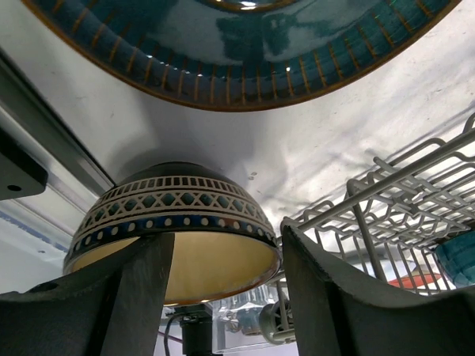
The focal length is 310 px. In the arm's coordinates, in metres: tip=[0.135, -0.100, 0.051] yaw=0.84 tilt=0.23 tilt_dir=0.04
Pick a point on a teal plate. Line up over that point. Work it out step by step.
Teal plate: at (206, 54)
Where the gripper would land: (220, 178)
Gap right in the picture ≈ 0.000 m
Gap up in the picture ≈ 0.064 m
Picture right, in the arm's axes = (cos(yaw), sin(yaw)) = (cos(0.84), sin(0.84)) = (0.667, 0.745)
Picture up, in the arm's axes = (-sin(yaw), cos(yaw)) = (-0.745, 0.667)
Move = gap right × picture right + gap up × picture up = 0.000 × (0.667, 0.745) + 0.064 × (-0.745, 0.667) = (-0.048, 0.043) m
New position = tip + move = (0.135, -0.100) + (-0.048, 0.043) = (0.087, -0.057) m
Length of the move = √((-0.048)² + 0.043²) = 0.064 m
Already lined up (within 0.02 m)? 0.064 ≥ 0.02, so no
